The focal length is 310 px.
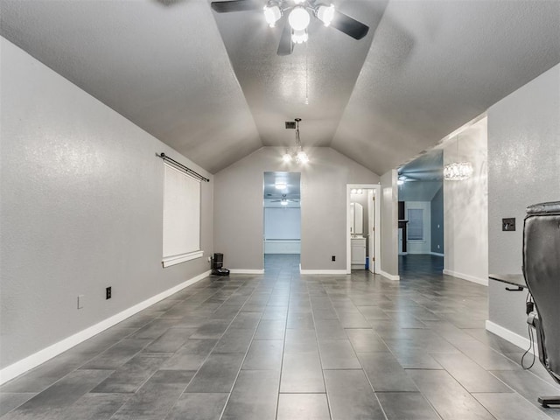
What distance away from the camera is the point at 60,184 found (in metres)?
2.58

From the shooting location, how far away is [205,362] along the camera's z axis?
7.95 ft

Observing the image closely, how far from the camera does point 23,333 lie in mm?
2221

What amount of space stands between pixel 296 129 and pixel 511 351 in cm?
451

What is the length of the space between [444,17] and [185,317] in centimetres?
385

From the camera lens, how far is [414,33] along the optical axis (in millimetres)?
2637

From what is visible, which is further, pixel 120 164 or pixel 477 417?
pixel 120 164

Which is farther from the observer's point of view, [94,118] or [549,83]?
[94,118]

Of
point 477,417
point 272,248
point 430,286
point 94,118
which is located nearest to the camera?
point 477,417

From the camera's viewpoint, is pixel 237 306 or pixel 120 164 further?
pixel 237 306

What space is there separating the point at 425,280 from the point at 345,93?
4.30 m

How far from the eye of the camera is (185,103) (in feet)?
12.6

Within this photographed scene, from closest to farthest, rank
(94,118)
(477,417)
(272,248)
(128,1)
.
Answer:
(477,417) → (128,1) → (94,118) → (272,248)

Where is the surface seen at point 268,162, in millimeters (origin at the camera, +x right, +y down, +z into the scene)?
(-276, -1113, 7207)

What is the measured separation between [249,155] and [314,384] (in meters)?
5.79

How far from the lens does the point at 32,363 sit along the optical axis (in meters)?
2.29

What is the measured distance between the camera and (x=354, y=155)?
6.77 m

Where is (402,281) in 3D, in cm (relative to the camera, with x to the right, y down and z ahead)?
(249, 144, 625)

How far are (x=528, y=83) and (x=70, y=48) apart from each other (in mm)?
3732

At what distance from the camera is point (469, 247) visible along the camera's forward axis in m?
6.46

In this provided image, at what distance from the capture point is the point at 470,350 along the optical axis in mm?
2689

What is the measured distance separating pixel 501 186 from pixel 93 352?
404cm

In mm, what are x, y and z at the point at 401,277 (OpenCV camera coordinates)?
(2624, 1468, 6688)
